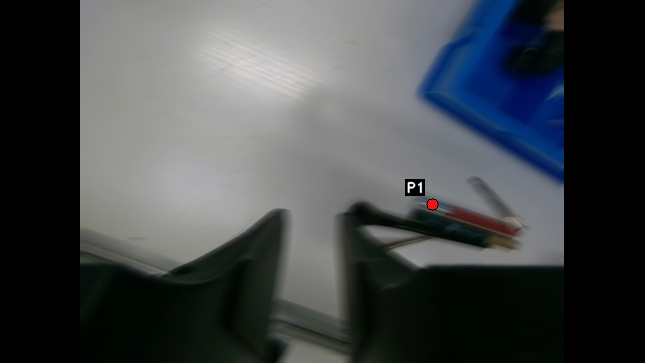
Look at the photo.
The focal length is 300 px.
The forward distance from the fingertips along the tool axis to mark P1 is 11.1 centimetres.
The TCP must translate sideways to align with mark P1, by 12.7 centimetres to the right.
